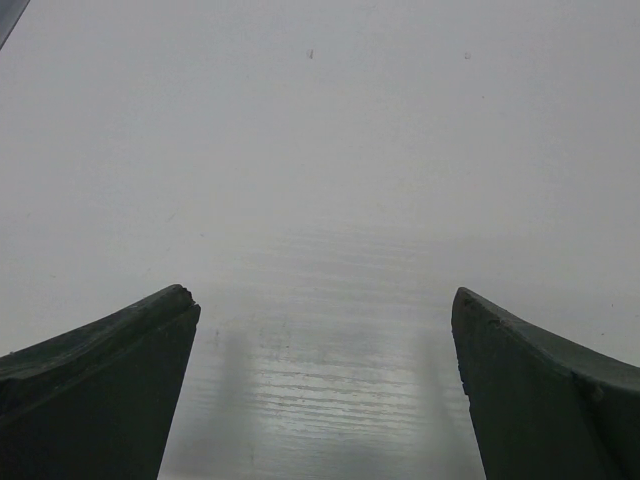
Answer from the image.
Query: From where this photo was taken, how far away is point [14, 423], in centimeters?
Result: 6.5 cm
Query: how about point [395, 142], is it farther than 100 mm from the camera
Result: Yes
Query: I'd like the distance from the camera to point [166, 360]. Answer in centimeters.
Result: 12.3 cm
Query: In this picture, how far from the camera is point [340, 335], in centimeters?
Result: 18.1 cm
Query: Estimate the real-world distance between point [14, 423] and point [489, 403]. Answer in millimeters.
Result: 102 mm
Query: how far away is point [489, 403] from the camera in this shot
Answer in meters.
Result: 0.111 m
